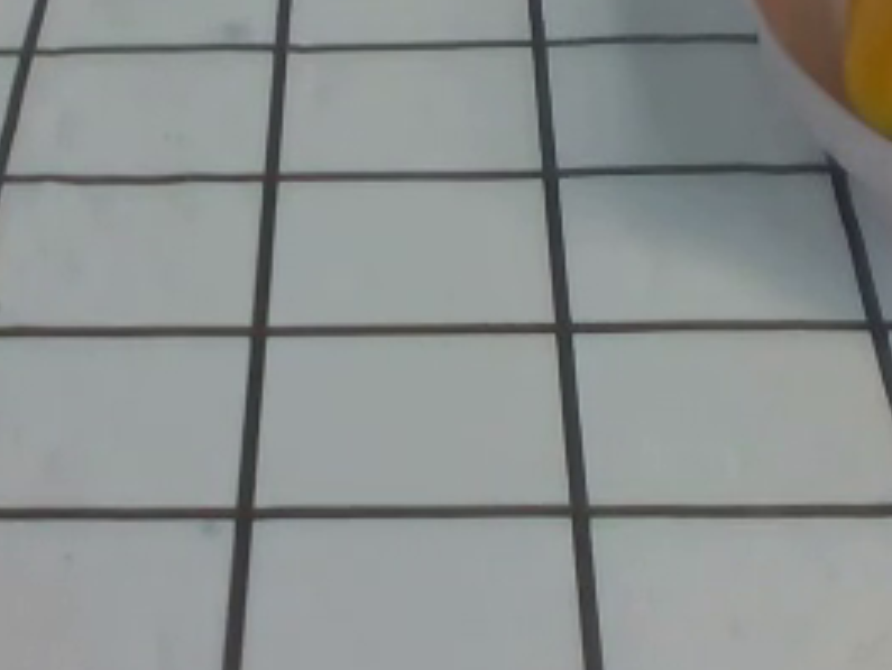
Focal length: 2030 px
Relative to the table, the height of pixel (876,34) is 4 centimetres.
